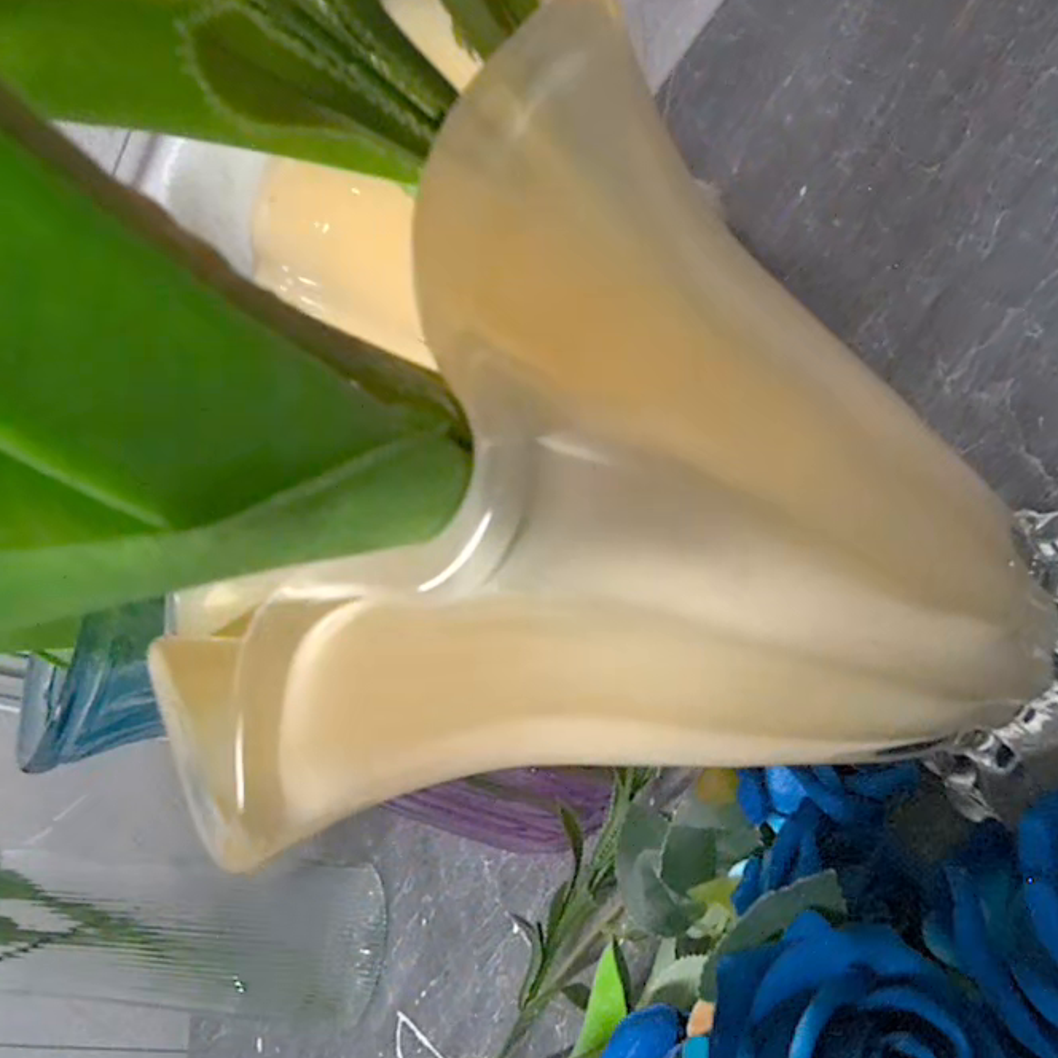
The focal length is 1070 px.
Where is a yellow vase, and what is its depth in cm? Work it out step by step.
Pixel: (724, 574)
Edges: (185, 781), (814, 319)
Apparent span = sqrt((814 - 185)**2 + (781 - 319)**2) = 780 px
Real span ~ 12.6 cm
Distance = focal length * real span / apparent span = 1070 * 12.6 / 780 = 17.3 cm
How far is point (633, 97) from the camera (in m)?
0.153
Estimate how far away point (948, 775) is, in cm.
30.6
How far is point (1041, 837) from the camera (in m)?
0.250
